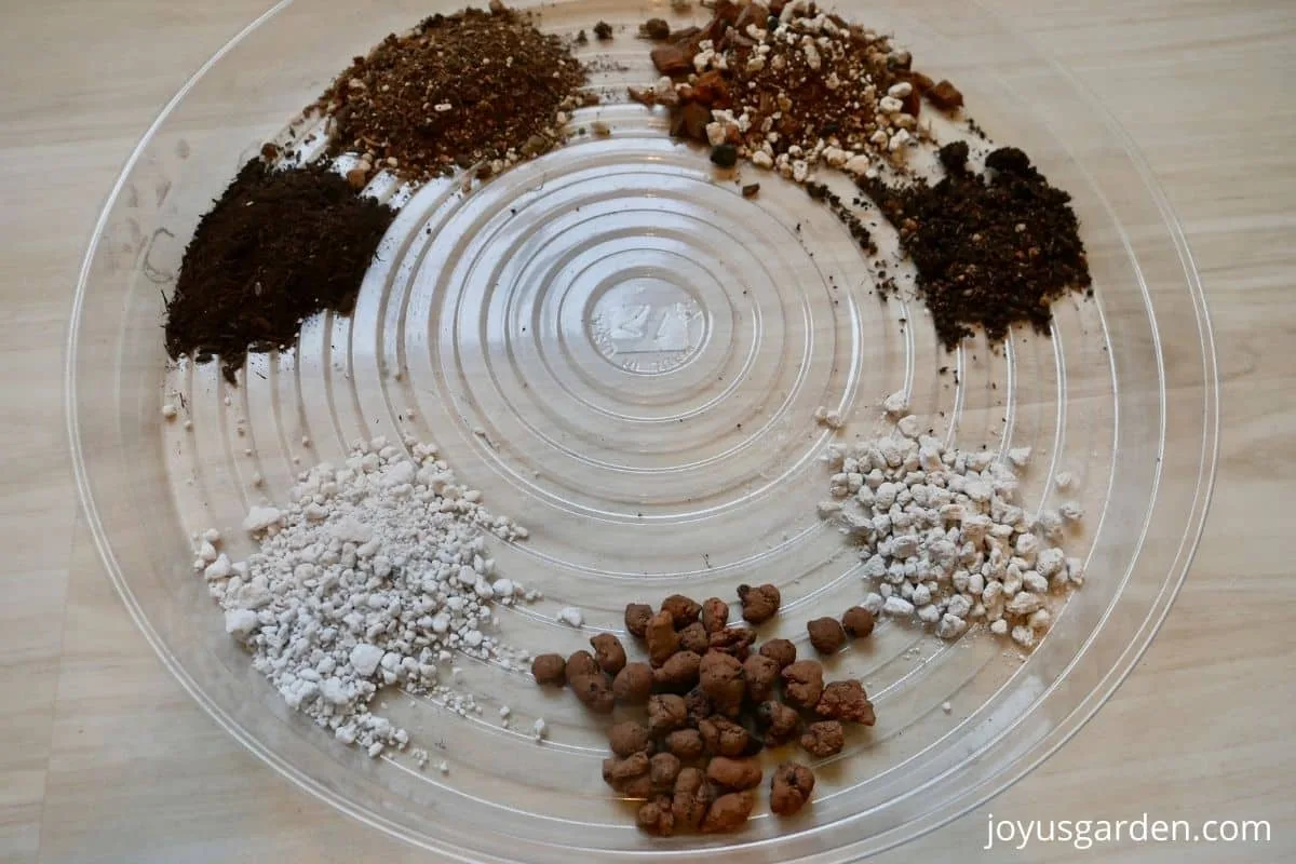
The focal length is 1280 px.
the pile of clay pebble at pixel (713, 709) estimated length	14.3 cm
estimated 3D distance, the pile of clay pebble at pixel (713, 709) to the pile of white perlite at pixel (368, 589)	16.4 cm
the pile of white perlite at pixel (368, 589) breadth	14.2 cm
